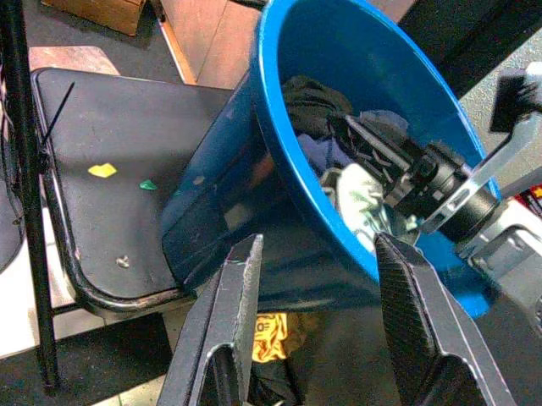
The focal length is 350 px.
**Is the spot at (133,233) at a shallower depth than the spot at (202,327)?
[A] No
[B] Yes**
A

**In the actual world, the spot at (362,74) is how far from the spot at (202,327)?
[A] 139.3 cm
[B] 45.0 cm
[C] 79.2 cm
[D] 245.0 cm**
B

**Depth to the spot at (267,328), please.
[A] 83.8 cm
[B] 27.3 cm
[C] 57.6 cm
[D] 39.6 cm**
A

